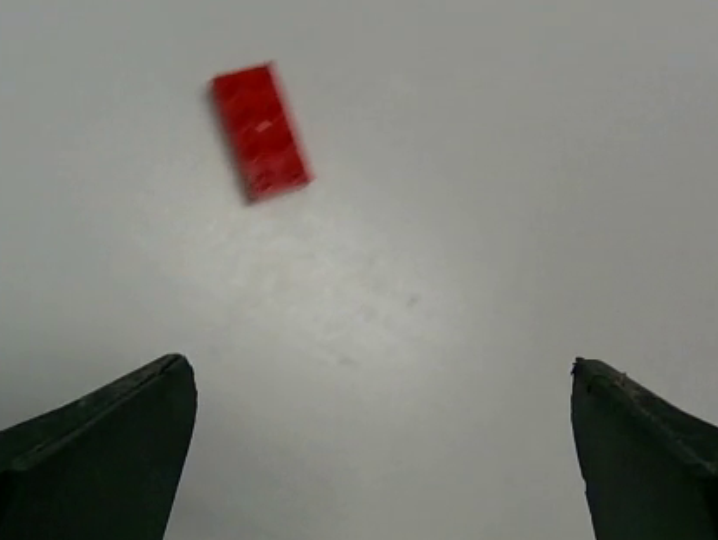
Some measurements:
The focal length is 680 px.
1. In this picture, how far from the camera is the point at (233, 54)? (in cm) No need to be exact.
Around 38cm.
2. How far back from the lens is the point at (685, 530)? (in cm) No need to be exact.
8cm from the camera.
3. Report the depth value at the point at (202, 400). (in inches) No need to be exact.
Its depth is about 14in.
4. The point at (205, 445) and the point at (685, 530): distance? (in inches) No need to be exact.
Best guess: 12in.
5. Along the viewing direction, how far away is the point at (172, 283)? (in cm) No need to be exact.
Depth: 36cm.
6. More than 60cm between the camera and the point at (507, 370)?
no
